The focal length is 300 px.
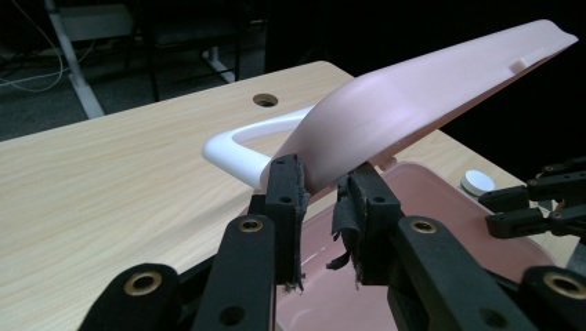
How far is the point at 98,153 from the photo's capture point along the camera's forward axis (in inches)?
16.78

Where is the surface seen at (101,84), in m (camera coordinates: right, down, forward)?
(-1.020, -0.432, 1.589)

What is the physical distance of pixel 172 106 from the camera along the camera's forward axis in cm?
53.1

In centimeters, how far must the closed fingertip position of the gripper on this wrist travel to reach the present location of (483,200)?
24.7

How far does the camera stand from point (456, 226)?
302mm

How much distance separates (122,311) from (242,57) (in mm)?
2186

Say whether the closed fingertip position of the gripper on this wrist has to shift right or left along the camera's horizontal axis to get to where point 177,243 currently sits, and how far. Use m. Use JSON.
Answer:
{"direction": "left", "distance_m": 0.143}

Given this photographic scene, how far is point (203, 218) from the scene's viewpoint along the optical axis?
0.375 m

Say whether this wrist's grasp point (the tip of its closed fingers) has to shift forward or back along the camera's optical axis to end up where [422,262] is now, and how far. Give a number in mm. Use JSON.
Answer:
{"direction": "back", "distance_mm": 51}

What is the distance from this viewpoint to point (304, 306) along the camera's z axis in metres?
0.313

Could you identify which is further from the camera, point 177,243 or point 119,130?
point 119,130

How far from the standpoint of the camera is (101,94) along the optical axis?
1533 mm

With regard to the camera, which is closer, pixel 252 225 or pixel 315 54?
pixel 252 225

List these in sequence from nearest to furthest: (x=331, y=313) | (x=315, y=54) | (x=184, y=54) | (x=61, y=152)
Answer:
(x=331, y=313)
(x=61, y=152)
(x=315, y=54)
(x=184, y=54)

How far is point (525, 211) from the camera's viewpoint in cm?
25.0

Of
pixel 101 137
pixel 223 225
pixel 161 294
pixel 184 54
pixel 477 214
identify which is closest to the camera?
pixel 161 294

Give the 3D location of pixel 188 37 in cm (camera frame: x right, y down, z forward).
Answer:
(-43.1, -52.9, 123.5)

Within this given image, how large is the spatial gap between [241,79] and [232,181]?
5.090 feet

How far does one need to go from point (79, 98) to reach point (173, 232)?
58.38 inches

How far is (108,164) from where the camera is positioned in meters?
0.414

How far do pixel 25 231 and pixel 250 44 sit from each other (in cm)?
214.0

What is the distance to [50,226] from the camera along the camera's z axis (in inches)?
13.28

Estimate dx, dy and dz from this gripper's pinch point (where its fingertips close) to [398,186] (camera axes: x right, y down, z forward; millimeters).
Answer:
(102, 15, 203)

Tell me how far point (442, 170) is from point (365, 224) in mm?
491

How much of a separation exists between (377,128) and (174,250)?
0.314 metres

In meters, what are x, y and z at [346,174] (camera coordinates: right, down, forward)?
(0.017, 0.003, 0.097)

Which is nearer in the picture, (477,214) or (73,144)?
(477,214)
